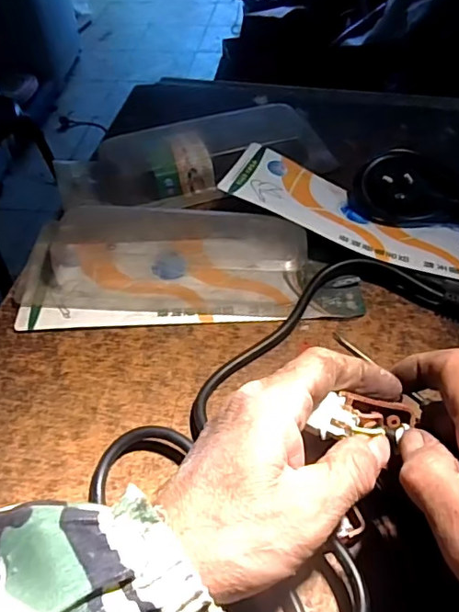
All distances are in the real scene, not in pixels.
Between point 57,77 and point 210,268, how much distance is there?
2225 mm

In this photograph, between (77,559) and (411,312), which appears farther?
(411,312)

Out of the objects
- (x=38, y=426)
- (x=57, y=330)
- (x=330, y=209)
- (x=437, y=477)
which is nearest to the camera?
(x=437, y=477)

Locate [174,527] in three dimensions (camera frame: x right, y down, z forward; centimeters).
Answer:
(-2.2, 8.7, 20.6)

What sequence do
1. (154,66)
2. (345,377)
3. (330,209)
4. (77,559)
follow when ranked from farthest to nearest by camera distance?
(154,66) → (330,209) → (345,377) → (77,559)

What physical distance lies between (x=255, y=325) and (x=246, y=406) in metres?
0.155

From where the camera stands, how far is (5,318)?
389 millimetres

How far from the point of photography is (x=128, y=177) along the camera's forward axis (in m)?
0.447

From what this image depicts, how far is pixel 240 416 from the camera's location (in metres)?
0.224

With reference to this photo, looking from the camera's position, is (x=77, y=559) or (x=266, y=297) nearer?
(x=77, y=559)

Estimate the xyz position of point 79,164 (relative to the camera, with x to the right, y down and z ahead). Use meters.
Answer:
(-0.134, -0.126, 0.486)

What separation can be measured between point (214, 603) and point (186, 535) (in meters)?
0.027

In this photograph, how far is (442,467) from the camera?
21.6 cm

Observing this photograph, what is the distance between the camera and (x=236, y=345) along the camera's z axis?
367 mm

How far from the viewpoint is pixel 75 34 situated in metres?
2.456

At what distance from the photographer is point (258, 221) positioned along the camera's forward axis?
0.397m

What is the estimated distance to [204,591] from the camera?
7.68 inches

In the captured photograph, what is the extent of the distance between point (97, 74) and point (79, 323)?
2.390 metres

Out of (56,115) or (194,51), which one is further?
(194,51)

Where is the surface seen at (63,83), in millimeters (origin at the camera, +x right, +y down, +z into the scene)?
(-713, -961, 2363)

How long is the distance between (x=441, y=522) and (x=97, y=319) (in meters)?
0.263

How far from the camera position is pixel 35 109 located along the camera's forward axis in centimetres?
218.5

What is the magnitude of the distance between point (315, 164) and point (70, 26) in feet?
7.705
